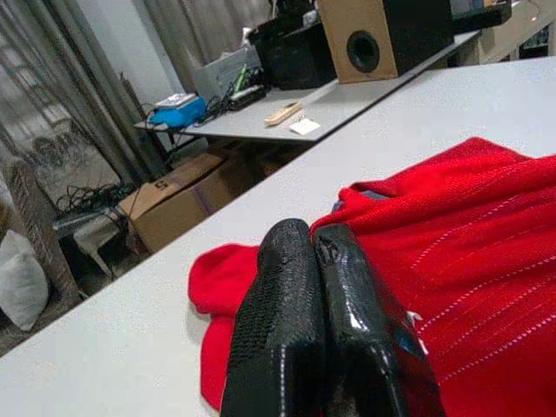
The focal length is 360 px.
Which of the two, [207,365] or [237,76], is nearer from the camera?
[207,365]

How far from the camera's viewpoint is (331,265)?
7.1 cm

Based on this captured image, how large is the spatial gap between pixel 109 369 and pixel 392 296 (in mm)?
427

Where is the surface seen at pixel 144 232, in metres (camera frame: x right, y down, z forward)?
(-0.468, 0.080, 1.213)

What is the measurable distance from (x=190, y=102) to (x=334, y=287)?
1404 mm

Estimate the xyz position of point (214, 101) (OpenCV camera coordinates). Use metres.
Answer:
(-0.266, -0.434, 1.410)

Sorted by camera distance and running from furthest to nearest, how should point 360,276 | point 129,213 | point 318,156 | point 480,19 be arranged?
point 129,213 → point 480,19 → point 318,156 → point 360,276

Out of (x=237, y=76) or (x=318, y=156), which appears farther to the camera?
(x=237, y=76)

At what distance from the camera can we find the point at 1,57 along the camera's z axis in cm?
163.9

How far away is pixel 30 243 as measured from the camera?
1.073 meters

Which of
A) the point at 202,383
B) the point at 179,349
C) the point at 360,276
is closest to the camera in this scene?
the point at 360,276

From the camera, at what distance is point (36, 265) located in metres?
1.067

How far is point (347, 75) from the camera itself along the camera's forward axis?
1034mm

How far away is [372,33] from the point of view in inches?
35.48

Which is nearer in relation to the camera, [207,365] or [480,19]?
[207,365]

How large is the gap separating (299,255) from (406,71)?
38.48 inches

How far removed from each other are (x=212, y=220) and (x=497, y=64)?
0.704 metres

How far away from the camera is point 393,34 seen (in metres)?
0.869

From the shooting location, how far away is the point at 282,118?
3.161 ft

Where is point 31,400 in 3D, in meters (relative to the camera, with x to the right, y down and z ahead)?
(-0.285, 0.219, 0.402)

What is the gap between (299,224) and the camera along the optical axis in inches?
3.54

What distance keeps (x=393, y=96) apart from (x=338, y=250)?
0.832 m

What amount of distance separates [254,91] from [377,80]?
499 millimetres
